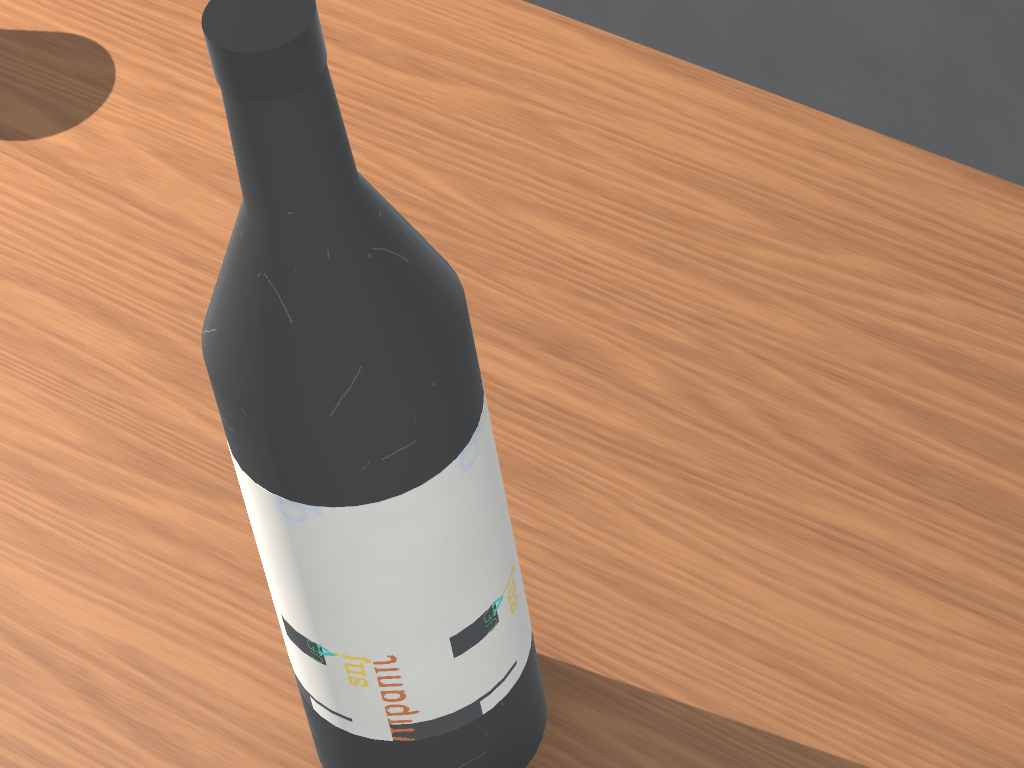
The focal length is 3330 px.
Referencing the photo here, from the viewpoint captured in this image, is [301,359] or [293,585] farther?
[293,585]

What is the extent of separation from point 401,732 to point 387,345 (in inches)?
6.24

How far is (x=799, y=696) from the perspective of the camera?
1.063 metres

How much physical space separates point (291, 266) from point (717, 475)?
0.900 feet

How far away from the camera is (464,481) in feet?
3.140

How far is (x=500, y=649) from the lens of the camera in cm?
101.4

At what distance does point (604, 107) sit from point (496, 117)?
41mm

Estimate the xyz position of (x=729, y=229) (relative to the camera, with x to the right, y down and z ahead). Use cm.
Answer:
(7.9, -5.6, 121.1)

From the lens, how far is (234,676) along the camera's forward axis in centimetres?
109.9

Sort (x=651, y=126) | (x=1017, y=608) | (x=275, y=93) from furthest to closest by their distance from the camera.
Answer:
(x=651, y=126)
(x=1017, y=608)
(x=275, y=93)

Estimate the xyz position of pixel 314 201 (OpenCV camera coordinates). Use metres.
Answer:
(-0.053, -0.049, 0.887)

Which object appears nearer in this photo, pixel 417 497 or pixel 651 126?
pixel 417 497

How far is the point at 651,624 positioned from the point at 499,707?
0.083 m

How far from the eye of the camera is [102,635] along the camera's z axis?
1118 mm

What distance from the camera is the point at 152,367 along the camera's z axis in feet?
3.942

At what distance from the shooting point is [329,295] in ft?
2.955

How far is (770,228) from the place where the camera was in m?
1.209

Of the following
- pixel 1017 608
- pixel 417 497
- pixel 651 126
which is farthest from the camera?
pixel 651 126

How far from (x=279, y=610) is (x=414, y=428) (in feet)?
0.348

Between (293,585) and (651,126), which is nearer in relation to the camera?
(293,585)

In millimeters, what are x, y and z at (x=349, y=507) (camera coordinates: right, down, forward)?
(-46, 35, 941)

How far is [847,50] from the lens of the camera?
5.219 feet

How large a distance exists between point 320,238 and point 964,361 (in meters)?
0.333
